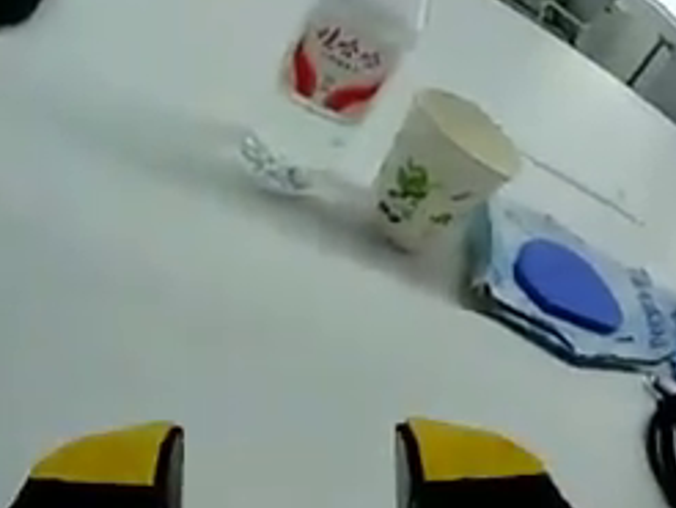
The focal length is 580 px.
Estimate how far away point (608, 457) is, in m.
0.290
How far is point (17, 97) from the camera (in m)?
0.294
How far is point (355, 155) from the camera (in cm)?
39.9
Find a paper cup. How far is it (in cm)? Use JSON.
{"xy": [452, 157], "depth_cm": 29.9}
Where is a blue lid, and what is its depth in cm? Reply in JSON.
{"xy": [556, 275], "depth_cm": 38.1}
